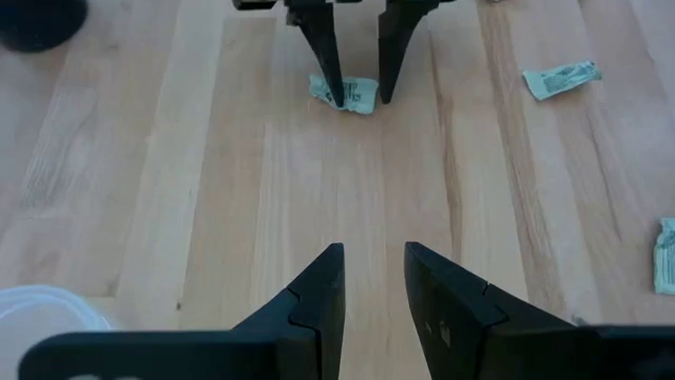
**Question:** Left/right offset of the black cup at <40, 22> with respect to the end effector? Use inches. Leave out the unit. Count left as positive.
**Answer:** +10.6

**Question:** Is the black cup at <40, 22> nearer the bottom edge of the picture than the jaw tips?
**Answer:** no

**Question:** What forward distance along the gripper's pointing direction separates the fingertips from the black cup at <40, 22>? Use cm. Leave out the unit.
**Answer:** 22.6

